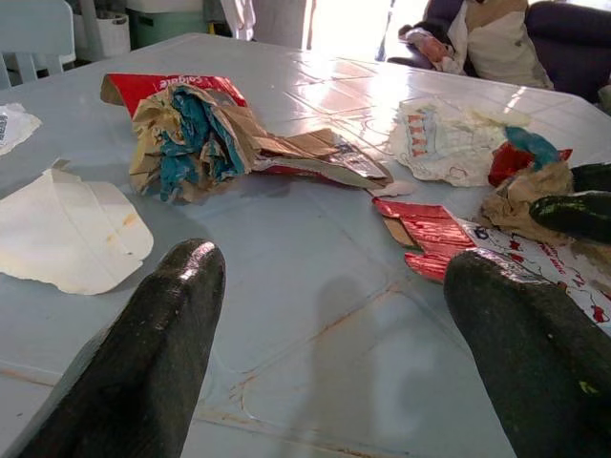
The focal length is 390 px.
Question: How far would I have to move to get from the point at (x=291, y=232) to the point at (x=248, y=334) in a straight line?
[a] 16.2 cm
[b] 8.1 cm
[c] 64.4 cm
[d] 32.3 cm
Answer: b

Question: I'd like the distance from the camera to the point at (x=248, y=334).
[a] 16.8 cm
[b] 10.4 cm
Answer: a

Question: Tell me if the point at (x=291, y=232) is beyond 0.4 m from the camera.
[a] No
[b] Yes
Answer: a

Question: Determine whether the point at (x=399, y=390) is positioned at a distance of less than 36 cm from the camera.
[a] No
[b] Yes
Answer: b

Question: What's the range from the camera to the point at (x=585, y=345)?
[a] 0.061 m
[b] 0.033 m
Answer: a

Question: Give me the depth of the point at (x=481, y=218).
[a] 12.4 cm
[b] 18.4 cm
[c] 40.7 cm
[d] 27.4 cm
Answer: d

